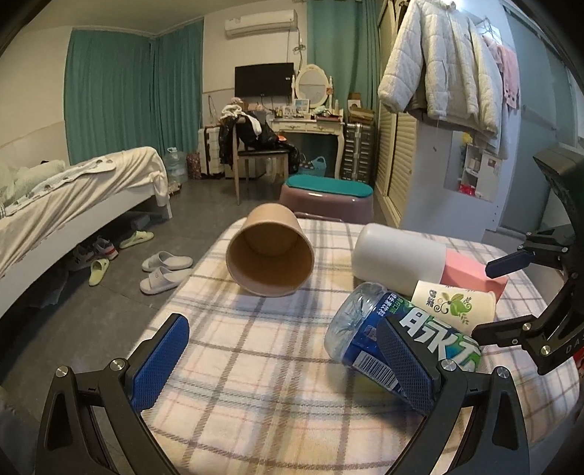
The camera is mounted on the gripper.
### How long would a straight line from pixel (241, 369) to pixel (112, 107) be? I need it in meters.
I get 3.460 meters.

### So how far away from us is pixel (214, 84) in this picture? I need it in meters.
About 2.437 meters.

### So which is further, pixel (270, 253) or pixel (112, 107)?
It's pixel (112, 107).

### What's the straight distance from pixel (230, 367) over to pixel (270, 253)? I need it in meters.
Roughly 0.159 meters.

### Let me know the depth of pixel (241, 369). I need it in meters.
Close to 0.162 meters.

### Along the viewing direction, how far away is pixel (324, 324)? I need it in meters.
0.211 meters.

